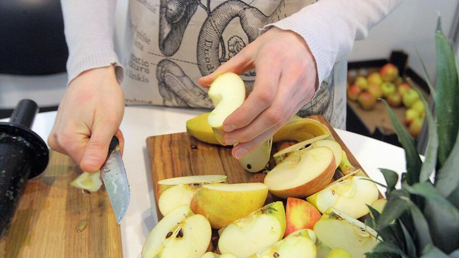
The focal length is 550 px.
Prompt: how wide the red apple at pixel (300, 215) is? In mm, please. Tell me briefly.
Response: Probably around 36 millimetres.

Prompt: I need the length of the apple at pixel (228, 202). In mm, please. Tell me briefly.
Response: Approximately 76 millimetres.

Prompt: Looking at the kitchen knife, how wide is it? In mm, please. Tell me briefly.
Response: Probably around 24 millimetres.

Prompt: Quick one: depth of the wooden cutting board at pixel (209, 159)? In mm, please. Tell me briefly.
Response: Estimated at 668 millimetres.

